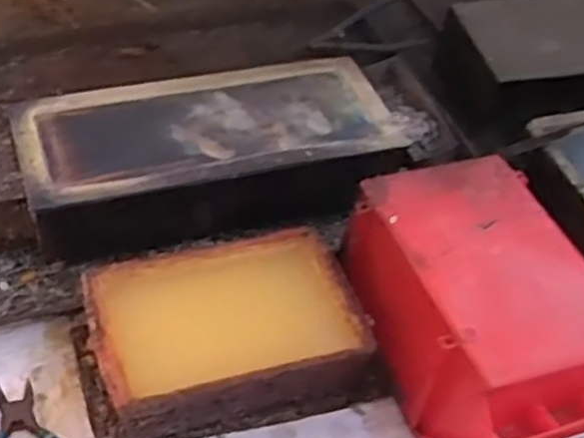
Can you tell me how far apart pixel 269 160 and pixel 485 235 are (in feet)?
0.633

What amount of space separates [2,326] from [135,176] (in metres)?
0.165

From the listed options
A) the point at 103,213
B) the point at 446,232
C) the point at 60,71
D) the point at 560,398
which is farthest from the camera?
the point at 60,71

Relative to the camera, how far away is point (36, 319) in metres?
0.641

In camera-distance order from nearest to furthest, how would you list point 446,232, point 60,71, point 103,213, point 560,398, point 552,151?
point 560,398 < point 446,232 < point 103,213 < point 552,151 < point 60,71

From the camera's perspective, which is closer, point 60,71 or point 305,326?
point 305,326

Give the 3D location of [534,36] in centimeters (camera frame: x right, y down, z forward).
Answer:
(27.8, -20.9, 94.6)

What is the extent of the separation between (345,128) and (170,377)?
30.3 cm

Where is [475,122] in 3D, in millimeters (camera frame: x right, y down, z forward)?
(209, -110, 934)

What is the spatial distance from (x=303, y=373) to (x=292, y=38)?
0.512 metres

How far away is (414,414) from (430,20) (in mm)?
671

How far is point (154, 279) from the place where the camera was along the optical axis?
24.48 inches

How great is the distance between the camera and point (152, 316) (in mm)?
595

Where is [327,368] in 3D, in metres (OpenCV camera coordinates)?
(0.026, 0.112, 0.593)

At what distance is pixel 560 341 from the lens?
0.576 m

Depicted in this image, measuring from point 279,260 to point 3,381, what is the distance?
0.237 m

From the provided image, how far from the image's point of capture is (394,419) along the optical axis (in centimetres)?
62.8

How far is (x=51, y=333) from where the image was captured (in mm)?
640

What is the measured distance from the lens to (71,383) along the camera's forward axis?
610 millimetres

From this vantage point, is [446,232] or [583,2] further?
[583,2]

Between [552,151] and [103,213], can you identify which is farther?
[552,151]

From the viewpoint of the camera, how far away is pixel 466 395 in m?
0.550

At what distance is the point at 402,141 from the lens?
2.444 ft
